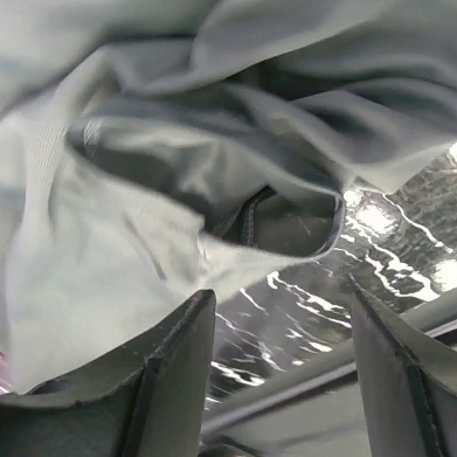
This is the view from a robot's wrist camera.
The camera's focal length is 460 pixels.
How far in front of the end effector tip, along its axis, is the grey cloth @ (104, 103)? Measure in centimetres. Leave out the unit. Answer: 8.0
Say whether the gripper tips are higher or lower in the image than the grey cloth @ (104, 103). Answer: lower
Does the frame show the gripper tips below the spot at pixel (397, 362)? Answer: no
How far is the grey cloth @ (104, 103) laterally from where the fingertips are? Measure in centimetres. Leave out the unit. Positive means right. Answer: -7.2
